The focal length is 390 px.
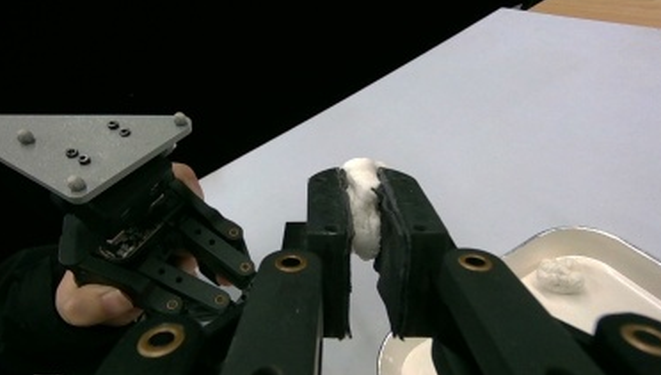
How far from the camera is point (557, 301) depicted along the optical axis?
212mm

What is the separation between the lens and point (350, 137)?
43.3 cm

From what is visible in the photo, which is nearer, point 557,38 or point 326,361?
point 326,361

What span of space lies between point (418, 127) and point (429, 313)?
0.335 m

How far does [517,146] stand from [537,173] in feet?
0.121

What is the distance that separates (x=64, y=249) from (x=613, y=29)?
0.493 metres

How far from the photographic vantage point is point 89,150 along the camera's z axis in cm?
15.9

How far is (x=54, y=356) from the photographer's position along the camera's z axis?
0.829 feet

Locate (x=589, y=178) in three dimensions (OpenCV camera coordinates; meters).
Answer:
(0.176, -0.006, 0.264)

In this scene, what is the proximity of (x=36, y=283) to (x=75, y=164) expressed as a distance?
5.48 inches

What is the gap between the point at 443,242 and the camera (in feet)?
0.245

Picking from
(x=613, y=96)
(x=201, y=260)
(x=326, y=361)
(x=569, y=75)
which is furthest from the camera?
(x=569, y=75)

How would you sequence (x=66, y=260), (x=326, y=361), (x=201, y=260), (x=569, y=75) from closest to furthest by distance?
(x=66, y=260) → (x=201, y=260) → (x=326, y=361) → (x=569, y=75)

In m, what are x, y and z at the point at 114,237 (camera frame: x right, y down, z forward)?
(-0.105, 0.024, 0.186)

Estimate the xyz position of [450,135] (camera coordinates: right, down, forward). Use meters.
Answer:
(0.112, -0.048, 0.362)

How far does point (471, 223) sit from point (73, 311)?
0.250 meters

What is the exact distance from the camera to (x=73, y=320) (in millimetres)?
199

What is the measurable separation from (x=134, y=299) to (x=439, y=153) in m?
0.267

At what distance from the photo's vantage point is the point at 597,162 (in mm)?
271

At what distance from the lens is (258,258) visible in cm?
34.3

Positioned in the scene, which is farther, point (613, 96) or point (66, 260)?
point (613, 96)

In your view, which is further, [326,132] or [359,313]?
[326,132]

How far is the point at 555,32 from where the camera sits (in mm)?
422
